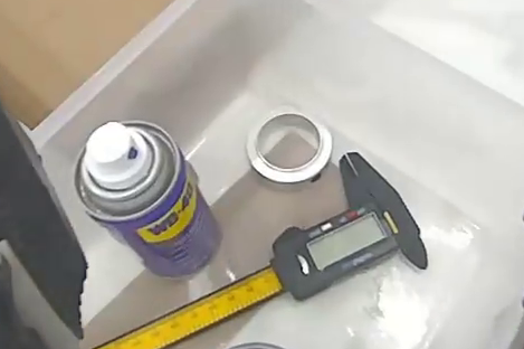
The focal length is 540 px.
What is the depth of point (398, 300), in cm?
27.5
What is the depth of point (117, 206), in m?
0.20
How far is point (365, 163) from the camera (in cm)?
30.4
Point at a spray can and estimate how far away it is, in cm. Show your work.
Pixel: (149, 198)
Endpoints: (114, 236), (186, 159)
Span in the image = sqrt((186 - 114)^2 + (236 - 159)^2) = 105 px
Real span: about 4.2 cm
Depth = focal length * real span / span in the image = 540 * 4.2 / 105 = 21.6 cm
